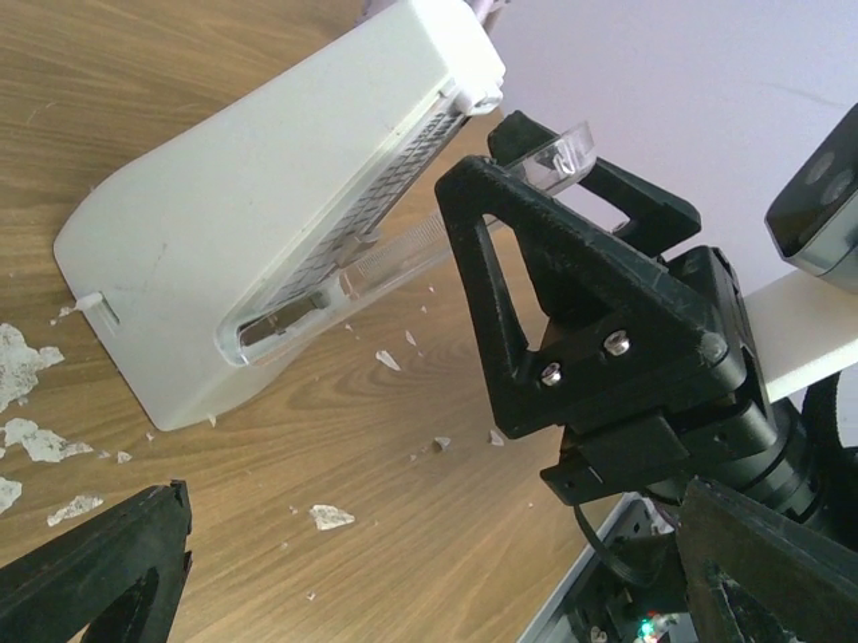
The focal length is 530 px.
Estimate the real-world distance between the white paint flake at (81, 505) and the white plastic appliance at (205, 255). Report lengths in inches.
4.4

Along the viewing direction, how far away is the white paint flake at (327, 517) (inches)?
11.1

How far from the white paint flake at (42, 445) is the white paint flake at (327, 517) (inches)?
5.4

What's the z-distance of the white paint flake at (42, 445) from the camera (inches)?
8.0

